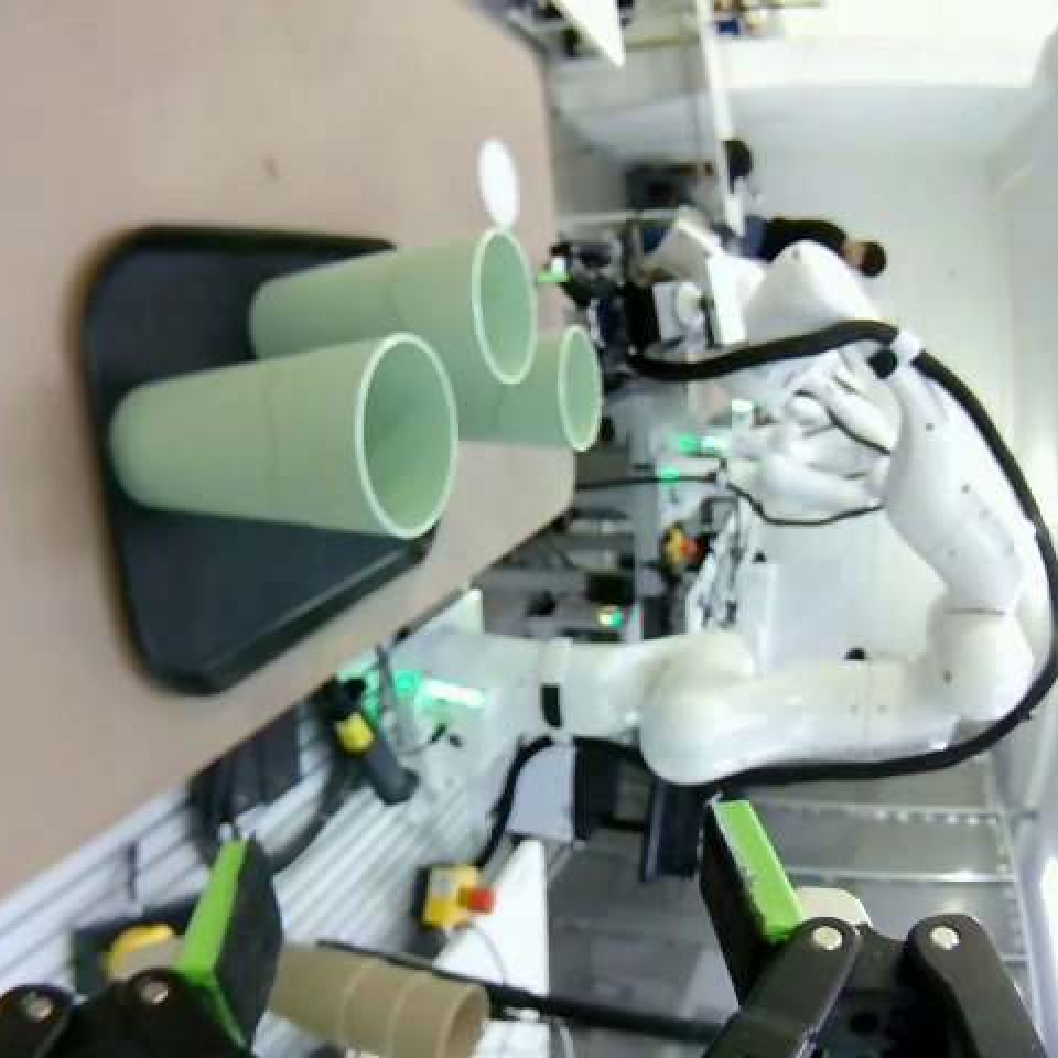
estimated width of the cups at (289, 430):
7 cm
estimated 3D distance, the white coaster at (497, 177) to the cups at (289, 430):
60 cm
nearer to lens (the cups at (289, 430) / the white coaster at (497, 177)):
the cups
